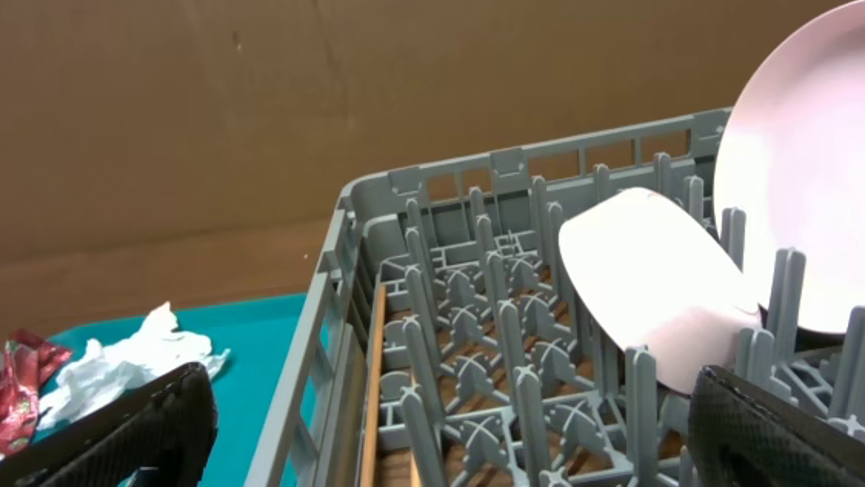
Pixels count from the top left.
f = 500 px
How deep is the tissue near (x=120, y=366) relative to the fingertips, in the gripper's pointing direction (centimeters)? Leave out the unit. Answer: 21.2
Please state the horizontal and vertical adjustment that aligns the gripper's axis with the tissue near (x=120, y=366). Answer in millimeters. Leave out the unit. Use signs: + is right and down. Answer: (-246, 189)
